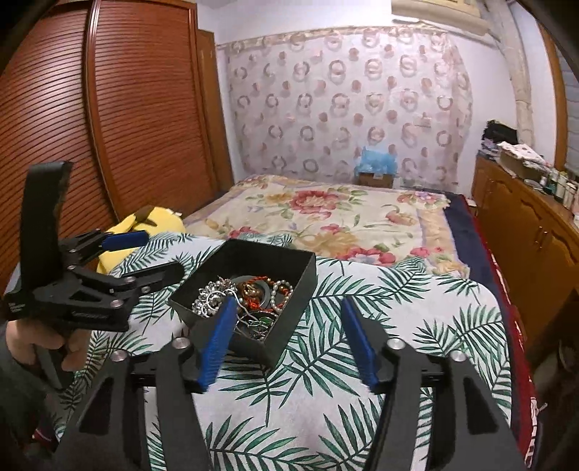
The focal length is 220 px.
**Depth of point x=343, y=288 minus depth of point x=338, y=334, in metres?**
about 0.054 m

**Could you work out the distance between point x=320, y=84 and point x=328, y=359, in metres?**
about 2.083 m

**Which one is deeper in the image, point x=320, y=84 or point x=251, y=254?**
point x=320, y=84

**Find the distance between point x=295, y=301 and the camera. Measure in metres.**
about 0.217 m

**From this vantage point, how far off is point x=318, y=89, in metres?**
about 1.628 m

